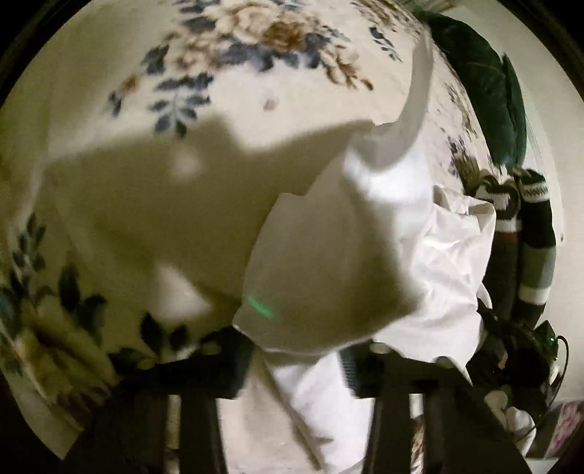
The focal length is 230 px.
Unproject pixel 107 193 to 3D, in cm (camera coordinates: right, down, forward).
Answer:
(-8.4, -2.5, 7.3)

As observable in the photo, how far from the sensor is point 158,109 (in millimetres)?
84

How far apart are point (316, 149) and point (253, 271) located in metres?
0.079

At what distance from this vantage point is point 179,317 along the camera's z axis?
87 millimetres

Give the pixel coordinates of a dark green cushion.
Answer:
(486,80)

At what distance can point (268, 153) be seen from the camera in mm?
110

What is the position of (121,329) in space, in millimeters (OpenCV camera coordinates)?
(-76, 35, 73)

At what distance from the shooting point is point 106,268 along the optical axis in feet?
0.236

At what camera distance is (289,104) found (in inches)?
4.41

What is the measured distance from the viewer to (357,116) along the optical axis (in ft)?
0.461

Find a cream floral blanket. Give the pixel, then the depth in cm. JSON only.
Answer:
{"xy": [204, 73], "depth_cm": 9.1}

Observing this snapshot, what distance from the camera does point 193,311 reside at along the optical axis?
0.299 feet

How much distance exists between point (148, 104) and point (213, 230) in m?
0.080

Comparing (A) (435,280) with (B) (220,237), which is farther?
(A) (435,280)

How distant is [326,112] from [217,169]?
0.080 m

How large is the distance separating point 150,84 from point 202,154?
5.9 cm

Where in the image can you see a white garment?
[357, 233]

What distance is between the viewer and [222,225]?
0.100 metres

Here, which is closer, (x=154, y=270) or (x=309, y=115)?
(x=154, y=270)
